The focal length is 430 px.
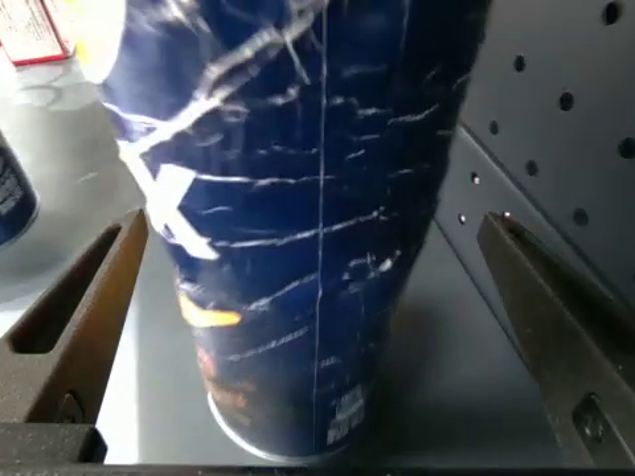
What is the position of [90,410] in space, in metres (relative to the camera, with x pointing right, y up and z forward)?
(-0.045, -0.035, 0.083)

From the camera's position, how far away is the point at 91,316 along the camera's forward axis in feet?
0.277

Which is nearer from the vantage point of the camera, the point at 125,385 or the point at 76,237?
the point at 125,385

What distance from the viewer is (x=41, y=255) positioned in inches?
8.85

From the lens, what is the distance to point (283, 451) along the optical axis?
5.89 inches

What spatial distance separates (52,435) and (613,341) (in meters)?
0.096

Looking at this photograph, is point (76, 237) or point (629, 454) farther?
point (76, 237)

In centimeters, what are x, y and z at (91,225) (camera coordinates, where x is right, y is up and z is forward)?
(-13.0, 0.7, 23.9)

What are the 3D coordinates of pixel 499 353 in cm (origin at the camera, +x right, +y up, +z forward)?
(7.6, -4.9, 18.8)

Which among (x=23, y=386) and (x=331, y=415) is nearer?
(x=23, y=386)

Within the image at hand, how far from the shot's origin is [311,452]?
0.499ft

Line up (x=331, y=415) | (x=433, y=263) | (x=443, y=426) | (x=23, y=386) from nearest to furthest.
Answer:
(x=23, y=386), (x=331, y=415), (x=443, y=426), (x=433, y=263)

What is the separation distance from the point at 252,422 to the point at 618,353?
0.329 ft

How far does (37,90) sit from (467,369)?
385mm

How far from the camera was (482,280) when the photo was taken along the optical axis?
207mm

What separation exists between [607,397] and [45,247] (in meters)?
0.252

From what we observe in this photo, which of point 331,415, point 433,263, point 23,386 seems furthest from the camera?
point 433,263

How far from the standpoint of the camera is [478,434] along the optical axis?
0.168 m

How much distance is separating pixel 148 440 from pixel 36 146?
238mm

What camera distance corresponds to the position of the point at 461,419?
0.563 ft

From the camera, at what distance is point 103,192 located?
0.843 ft

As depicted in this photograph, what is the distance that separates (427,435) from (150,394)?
4.41 inches

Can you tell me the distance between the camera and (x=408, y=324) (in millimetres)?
201
